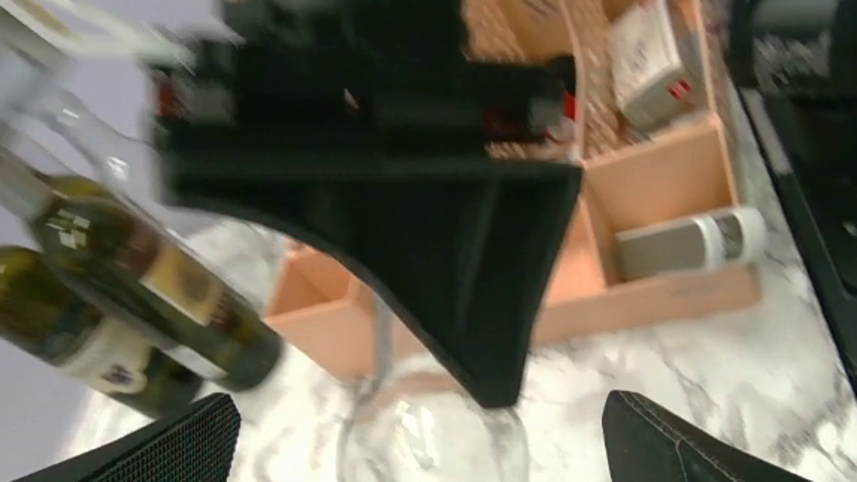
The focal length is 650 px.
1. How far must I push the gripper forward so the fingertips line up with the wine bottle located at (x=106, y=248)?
approximately 26.7 cm
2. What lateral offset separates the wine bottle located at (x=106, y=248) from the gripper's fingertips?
24.1 cm left
